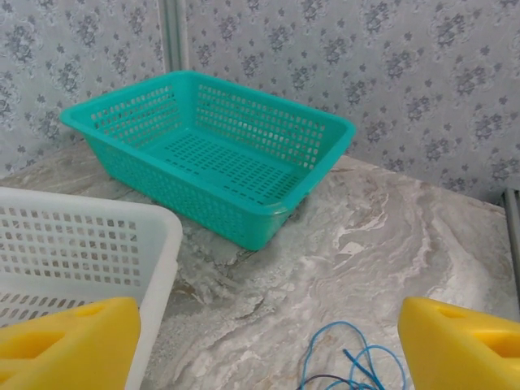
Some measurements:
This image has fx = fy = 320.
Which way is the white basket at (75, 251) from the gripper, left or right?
Left.
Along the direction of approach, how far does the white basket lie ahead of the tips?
7.7 inches.
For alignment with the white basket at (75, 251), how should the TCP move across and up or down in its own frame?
7.8 inches to the left / 4.7 inches down.
